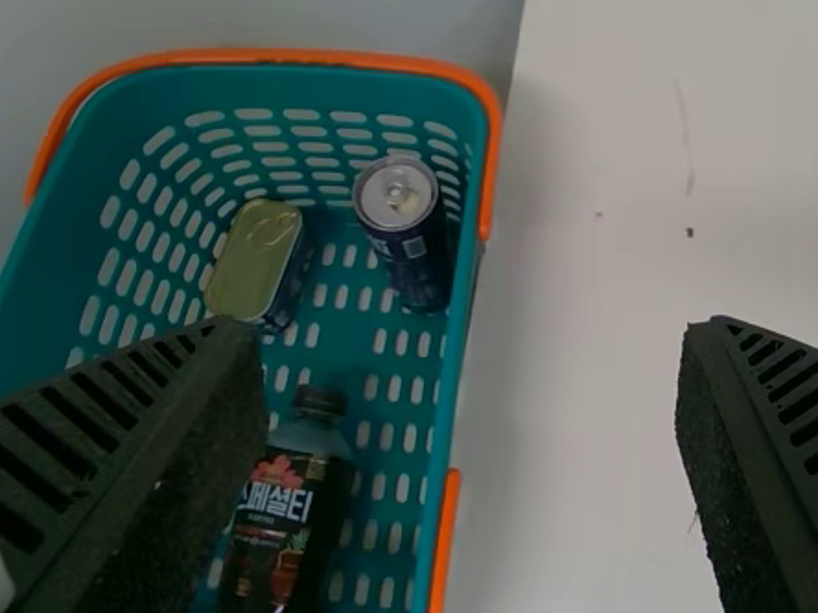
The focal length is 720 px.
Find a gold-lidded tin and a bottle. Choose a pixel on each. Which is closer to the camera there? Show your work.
Gold-lidded tin: at (258, 275), depth ≈ 55.4 cm
Bottle: at (292, 508), depth ≈ 46.8 cm
Comparison: 46.8 < 55.4
Answer: bottle
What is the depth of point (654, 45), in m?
0.51
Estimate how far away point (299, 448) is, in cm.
48.4
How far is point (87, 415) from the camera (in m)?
0.09
